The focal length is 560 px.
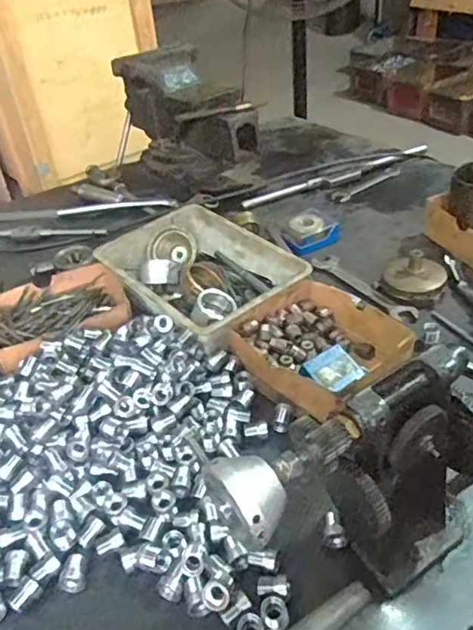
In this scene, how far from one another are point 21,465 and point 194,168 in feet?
2.285

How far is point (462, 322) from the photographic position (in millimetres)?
676

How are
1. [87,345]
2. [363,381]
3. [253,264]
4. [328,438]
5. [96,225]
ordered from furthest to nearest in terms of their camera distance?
1. [96,225]
2. [253,264]
3. [87,345]
4. [363,381]
5. [328,438]

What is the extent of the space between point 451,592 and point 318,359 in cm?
24.1

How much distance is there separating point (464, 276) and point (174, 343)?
0.411m

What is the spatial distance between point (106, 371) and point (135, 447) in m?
0.087

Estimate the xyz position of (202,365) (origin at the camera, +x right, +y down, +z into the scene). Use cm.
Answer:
(-3.8, 5.7, 63.0)

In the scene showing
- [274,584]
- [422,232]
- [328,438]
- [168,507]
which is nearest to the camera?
[328,438]

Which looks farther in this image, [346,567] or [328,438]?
[346,567]

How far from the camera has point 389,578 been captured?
44.1cm

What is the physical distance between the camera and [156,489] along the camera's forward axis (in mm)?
506

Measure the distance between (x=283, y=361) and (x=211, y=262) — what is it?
23.4 cm

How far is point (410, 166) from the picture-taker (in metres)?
1.027

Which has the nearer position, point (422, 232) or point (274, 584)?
point (274, 584)

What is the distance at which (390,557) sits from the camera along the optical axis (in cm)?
45.1

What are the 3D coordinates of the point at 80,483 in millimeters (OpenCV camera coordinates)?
(-144, 156, 517)

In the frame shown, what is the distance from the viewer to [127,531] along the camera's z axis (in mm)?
476

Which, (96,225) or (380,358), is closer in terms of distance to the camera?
(380,358)

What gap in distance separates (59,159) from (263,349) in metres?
1.824

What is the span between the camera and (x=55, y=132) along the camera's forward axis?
2.145m

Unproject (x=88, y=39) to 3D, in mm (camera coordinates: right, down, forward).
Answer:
(-553, -1028, 2074)

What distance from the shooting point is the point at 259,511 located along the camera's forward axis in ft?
0.996

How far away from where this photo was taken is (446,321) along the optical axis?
67.8 centimetres
